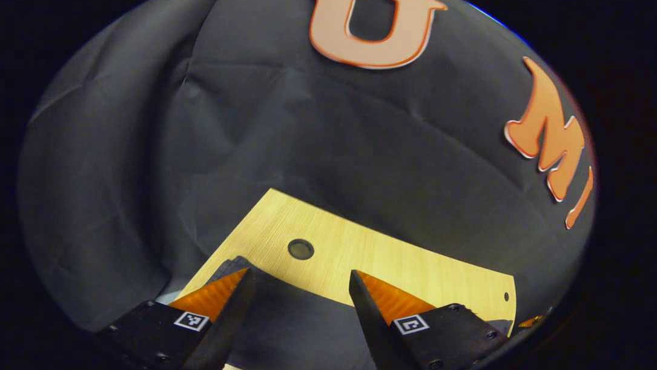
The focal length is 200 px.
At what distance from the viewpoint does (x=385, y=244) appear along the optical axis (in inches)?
17.24

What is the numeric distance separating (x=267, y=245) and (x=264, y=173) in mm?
301

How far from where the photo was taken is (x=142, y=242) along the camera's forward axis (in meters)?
0.390

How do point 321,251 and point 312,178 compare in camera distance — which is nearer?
point 321,251

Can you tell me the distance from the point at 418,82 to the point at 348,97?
0.170 m

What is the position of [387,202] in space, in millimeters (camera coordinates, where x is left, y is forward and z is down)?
(-156, 487, 50)

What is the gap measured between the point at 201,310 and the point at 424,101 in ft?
1.569

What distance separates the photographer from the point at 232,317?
7.7 cm

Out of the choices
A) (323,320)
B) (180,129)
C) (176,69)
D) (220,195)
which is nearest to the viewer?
(323,320)

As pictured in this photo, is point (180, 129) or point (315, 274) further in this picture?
point (180, 129)

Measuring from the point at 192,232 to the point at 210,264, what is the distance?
461 mm

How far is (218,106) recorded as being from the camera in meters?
0.449

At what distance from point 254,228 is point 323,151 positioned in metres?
0.278

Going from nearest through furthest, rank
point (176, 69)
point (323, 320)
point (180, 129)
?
point (323, 320) → point (176, 69) → point (180, 129)

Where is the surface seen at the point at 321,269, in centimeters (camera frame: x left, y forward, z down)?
(0.9, 33.2, 18.0)

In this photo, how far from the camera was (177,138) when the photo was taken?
430mm

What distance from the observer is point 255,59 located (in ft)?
1.232

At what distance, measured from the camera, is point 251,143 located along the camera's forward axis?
1.725 ft

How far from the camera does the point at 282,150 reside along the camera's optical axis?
532mm

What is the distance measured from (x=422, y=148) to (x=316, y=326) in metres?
0.443

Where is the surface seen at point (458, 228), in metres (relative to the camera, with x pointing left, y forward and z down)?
(-0.362, 0.432, 0.127)

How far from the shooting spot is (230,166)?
0.552m

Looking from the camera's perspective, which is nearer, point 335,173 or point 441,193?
point 441,193
